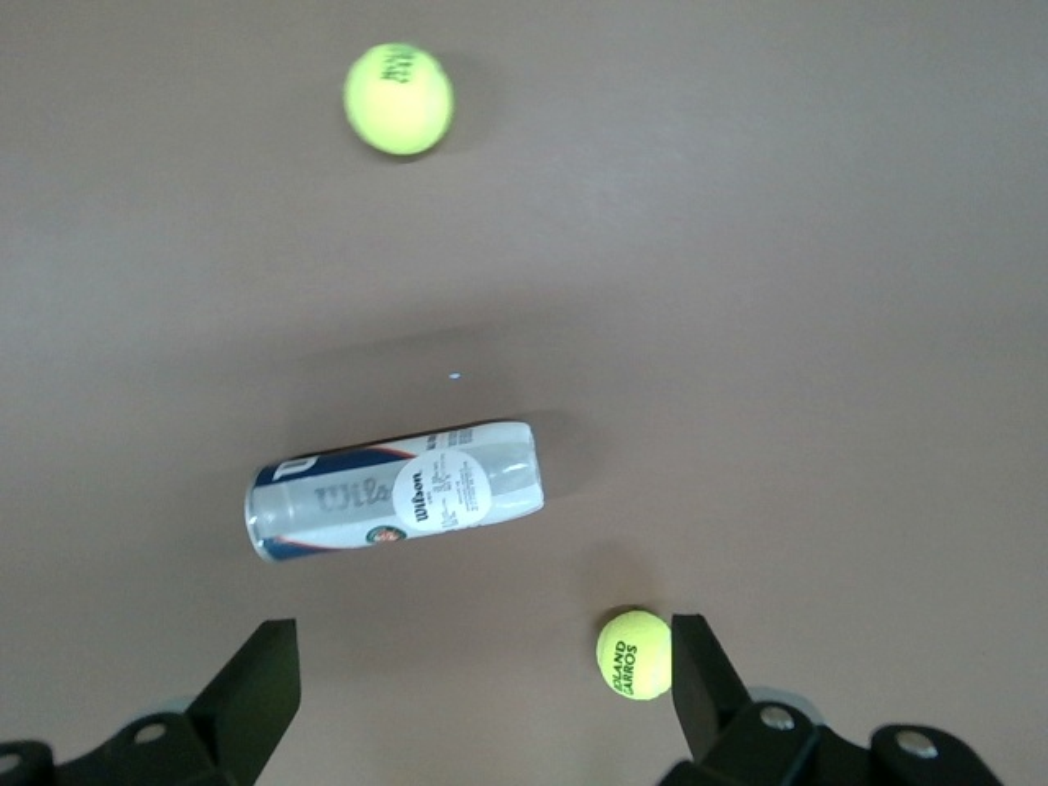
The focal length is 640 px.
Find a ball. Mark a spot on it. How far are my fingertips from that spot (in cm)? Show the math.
Where the fingertips would meet: at (486, 626), depth ≈ 16.4 cm
Ball: at (632, 654), depth ≈ 50.2 cm
Ahead = object depth − fingertip depth = 50.2 − 16.4 = 33.8 cm
Right of the fingertips ≈ 9.4 cm
Down from the fingertips ≈ 14.6 cm
Straight-line distance = √(ahead² + right² + down²) = √(33.8² + 9.4² + 14.6²) = 38.0 cm
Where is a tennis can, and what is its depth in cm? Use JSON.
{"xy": [395, 492], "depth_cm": 45.4}
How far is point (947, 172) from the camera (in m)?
0.470
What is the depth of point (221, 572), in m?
0.539
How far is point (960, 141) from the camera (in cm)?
46.5
